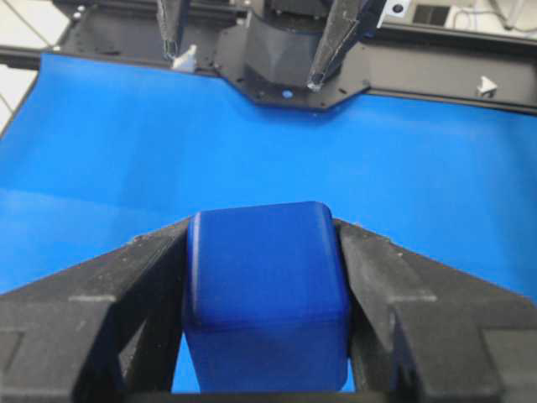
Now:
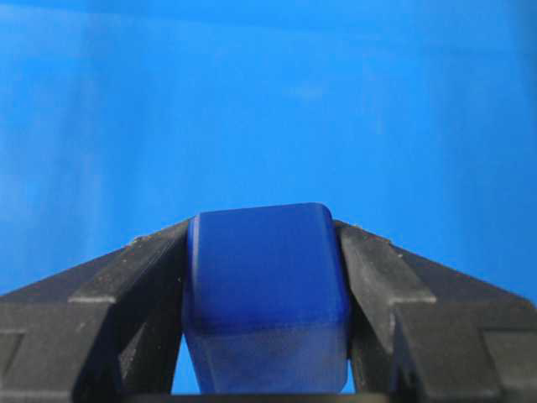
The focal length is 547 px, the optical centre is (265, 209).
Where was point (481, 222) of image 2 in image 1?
out of view
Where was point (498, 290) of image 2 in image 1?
on the gripper
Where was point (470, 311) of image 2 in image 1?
on the gripper
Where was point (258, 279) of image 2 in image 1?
moved
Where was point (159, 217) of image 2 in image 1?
out of view
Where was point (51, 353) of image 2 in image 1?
on the gripper
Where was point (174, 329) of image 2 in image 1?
on the gripper
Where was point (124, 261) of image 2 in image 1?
on the gripper
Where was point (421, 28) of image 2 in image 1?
hidden
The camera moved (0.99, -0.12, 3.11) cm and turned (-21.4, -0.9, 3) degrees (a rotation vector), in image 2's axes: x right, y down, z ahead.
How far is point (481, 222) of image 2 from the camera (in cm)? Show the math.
Same point in image 1: out of view, so can't triangulate
Depth ≈ 42.7 cm
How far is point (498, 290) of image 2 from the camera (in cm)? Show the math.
Same point in image 1: it moves with the camera, so can't triangulate
Depth ≈ 9.6 cm
